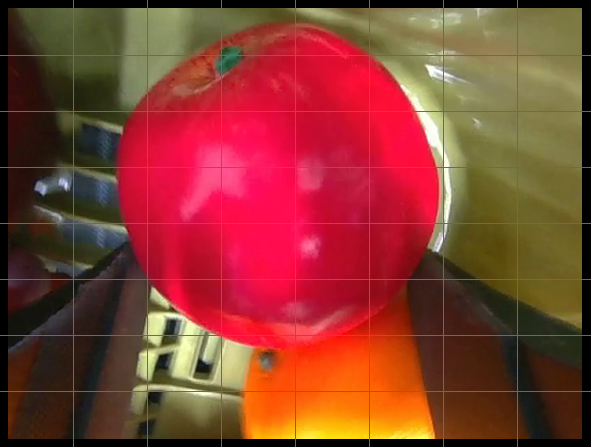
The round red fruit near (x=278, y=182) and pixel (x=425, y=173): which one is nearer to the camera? the round red fruit near (x=278, y=182)
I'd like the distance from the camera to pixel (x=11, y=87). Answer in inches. 5 inches
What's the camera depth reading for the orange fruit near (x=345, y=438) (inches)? 5 inches
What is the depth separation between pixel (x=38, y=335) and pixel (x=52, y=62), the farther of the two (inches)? 3 inches
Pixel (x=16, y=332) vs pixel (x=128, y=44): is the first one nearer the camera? yes
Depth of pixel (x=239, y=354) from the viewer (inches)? 8 inches
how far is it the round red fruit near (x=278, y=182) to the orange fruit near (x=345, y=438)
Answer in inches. 3 inches
